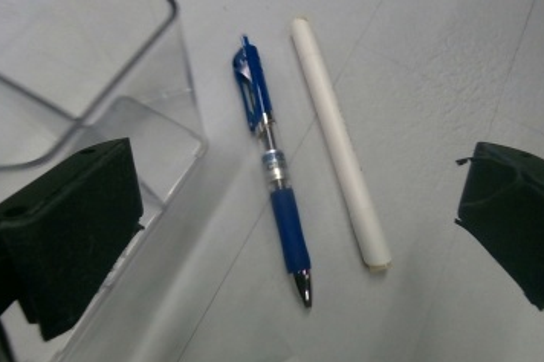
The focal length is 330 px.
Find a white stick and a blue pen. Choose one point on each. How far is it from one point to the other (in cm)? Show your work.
White stick: at (376, 252), depth ≈ 15.1 cm
Blue pen: at (248, 67), depth ≈ 18.0 cm
Gap across the image ≈ 11.2 cm
Depth gap = 18.0 - 15.1 = 2.9 cm
Straight-line distance = √(gap across the image² + depth gap²) = √(11.2² + 2.9²) = 11.6 cm
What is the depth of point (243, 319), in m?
0.147
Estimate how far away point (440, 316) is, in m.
0.154
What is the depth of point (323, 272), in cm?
15.6
